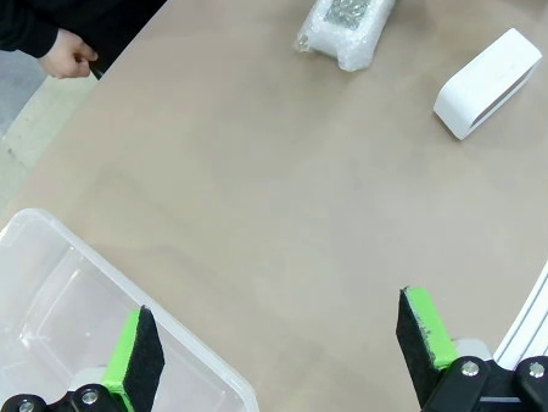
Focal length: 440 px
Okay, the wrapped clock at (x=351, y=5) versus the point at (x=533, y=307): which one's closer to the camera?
The wrapped clock at (x=351, y=5)
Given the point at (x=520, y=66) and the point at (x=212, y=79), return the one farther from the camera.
The point at (x=212, y=79)
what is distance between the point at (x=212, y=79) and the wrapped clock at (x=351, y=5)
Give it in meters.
0.194 m
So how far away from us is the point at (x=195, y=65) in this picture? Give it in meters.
0.541 m
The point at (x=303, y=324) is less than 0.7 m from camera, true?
Yep
